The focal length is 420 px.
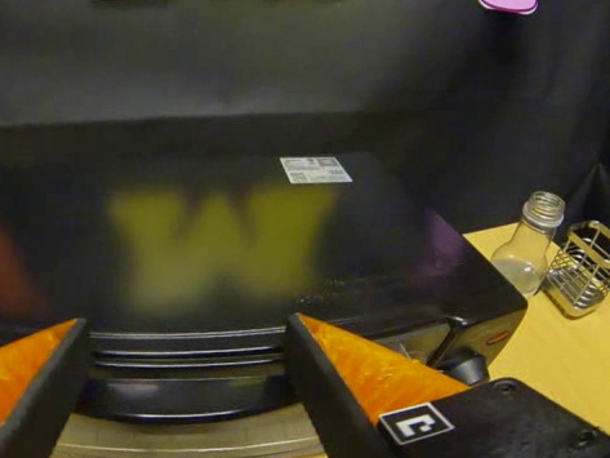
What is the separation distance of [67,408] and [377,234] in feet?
0.582

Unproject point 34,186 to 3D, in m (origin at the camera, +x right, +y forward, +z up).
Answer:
(-0.177, 0.228, 0.026)

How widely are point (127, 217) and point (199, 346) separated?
10.8 cm

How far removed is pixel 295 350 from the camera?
0.142 metres

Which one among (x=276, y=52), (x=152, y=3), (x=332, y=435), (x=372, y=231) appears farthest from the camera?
(x=276, y=52)

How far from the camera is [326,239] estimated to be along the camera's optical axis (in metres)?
0.219

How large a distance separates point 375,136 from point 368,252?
0.379m

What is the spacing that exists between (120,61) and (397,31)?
362mm

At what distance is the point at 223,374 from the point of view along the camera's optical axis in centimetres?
15.0

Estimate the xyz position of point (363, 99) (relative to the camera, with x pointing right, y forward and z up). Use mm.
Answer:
(83, 518, 187)

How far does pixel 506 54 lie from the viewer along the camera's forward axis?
0.556 metres

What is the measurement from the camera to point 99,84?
15.52 inches

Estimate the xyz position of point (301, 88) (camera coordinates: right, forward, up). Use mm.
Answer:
(0, 481, 194)

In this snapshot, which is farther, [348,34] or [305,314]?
[348,34]

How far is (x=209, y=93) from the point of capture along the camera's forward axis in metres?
0.446

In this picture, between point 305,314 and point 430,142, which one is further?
point 430,142

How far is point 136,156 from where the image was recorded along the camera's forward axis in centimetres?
44.9

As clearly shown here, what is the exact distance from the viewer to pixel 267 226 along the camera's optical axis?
225 mm

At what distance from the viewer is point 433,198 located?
0.649 m

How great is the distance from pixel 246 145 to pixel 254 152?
0.050 ft

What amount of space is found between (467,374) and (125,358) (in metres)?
0.163

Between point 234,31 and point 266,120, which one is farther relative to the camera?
point 266,120

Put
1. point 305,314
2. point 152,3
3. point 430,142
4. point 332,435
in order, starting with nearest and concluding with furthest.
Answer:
point 332,435 < point 305,314 < point 152,3 < point 430,142
